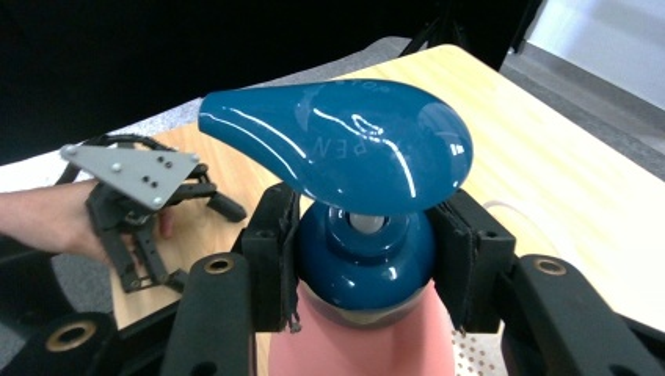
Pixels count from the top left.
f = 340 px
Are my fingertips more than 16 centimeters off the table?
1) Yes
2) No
1
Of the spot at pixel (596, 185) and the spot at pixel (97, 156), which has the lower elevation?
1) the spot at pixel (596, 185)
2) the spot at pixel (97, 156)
1
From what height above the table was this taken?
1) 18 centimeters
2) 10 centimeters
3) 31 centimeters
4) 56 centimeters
3
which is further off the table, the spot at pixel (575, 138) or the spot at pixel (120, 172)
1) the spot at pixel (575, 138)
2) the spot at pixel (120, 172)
2
